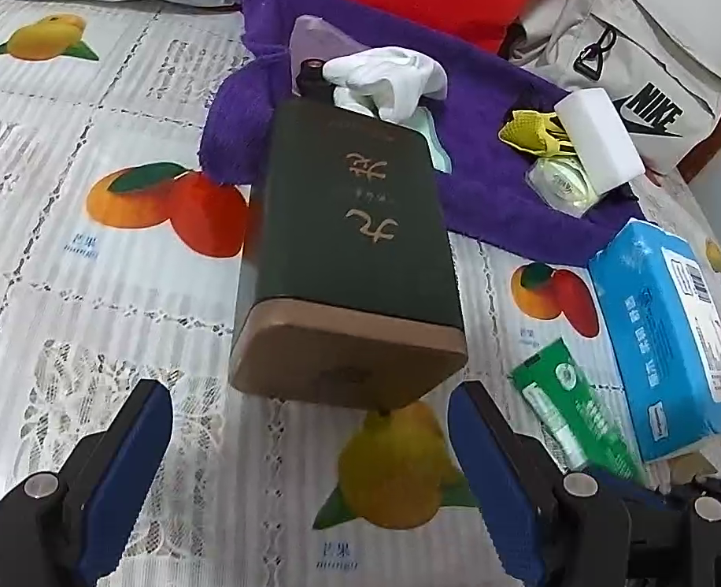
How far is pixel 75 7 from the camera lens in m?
0.27

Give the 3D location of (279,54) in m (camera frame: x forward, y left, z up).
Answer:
(0.251, 0.044, 0.136)

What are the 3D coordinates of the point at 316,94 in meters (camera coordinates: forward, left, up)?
(0.303, 0.028, 0.132)

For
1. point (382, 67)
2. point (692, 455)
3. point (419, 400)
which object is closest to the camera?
point (419, 400)

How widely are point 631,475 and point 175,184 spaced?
31.6 centimetres

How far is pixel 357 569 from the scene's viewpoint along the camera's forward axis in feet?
0.56

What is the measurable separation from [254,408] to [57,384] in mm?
81

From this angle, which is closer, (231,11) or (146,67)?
(146,67)

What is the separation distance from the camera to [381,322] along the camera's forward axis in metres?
0.16

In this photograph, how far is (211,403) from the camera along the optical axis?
18.4cm

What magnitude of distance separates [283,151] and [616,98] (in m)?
0.43

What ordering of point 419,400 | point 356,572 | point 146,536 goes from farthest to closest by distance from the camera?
point 419,400 → point 356,572 → point 146,536

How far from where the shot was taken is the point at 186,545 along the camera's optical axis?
5.93 inches

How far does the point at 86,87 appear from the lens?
0.24m

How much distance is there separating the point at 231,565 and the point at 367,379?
0.289 feet

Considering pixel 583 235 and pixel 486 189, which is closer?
pixel 486 189

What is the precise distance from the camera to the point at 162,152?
0.24 m

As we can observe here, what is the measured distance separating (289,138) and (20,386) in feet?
0.49

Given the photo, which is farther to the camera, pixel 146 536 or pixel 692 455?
pixel 692 455

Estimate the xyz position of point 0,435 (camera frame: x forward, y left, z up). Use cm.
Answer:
(13.8, 13.2, -5.6)

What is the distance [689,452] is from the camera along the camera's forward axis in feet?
0.92

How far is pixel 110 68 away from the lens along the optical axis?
25.6 centimetres
